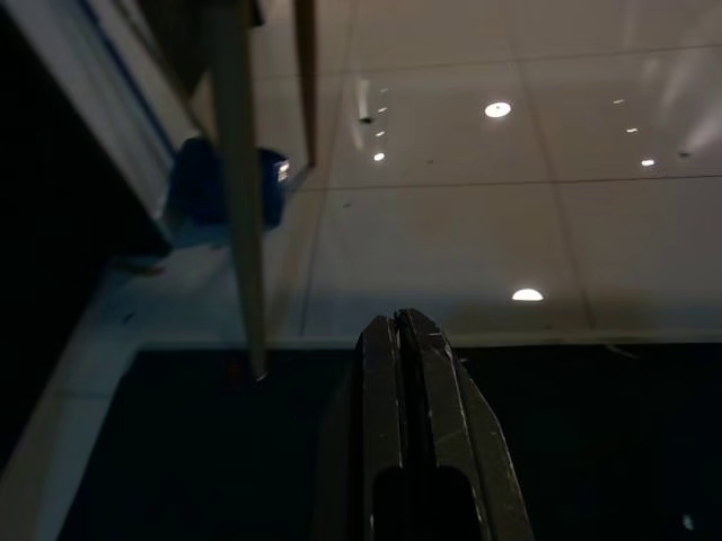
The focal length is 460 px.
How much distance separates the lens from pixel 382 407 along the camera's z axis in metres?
0.078

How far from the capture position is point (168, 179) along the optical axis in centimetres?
114.6

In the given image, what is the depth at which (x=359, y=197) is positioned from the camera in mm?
1149

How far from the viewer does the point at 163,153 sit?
44.10 inches

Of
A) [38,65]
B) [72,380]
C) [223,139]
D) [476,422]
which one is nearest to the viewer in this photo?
[476,422]

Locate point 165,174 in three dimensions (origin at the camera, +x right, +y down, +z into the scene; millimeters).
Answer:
(-477, -231, 1129)

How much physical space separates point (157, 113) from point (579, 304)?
3.378 ft

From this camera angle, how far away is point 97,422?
2.886ft

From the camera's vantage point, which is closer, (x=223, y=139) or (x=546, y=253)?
(x=223, y=139)

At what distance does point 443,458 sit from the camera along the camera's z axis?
6.8 centimetres

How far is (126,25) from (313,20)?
413 millimetres

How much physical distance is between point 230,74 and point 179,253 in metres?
0.743

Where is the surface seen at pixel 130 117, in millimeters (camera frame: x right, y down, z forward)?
(-503, -330, 1012)

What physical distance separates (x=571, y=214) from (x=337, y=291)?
55.2cm

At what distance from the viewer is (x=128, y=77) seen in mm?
1002

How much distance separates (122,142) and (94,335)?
417 millimetres

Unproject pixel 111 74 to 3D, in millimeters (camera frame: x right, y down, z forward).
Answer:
(-512, -398, 951)

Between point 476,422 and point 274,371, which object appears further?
point 274,371

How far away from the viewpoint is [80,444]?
0.859 metres

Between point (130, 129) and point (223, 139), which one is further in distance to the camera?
point (130, 129)

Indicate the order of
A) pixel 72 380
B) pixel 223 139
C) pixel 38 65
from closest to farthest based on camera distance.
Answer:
1. pixel 223 139
2. pixel 38 65
3. pixel 72 380

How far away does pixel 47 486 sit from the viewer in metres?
0.824

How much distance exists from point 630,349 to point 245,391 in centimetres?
71.3
